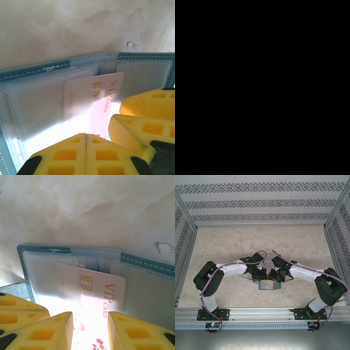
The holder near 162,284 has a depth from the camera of 8.5 cm.
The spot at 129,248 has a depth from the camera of 9.3 cm.
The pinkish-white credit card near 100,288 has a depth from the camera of 10.3 cm.
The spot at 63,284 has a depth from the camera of 12.0 cm.
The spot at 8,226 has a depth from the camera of 13.5 cm.
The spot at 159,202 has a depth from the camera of 7.6 cm.
